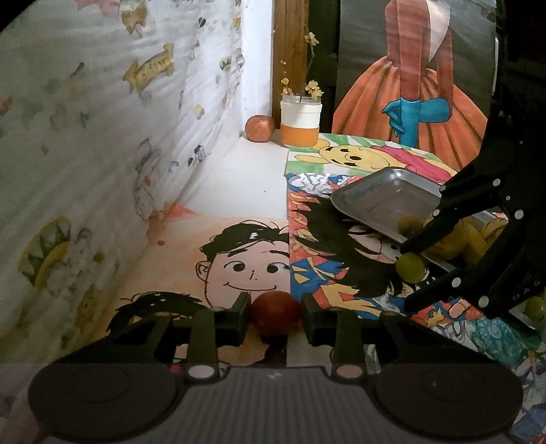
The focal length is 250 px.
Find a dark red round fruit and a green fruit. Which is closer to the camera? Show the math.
Dark red round fruit: at (275, 312), depth ≈ 14.4 cm
Green fruit: at (410, 267), depth ≈ 19.2 cm
Depths: 14.4 < 19.2
Answer: dark red round fruit
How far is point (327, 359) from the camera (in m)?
0.137
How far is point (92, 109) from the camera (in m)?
0.094
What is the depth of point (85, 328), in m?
0.110
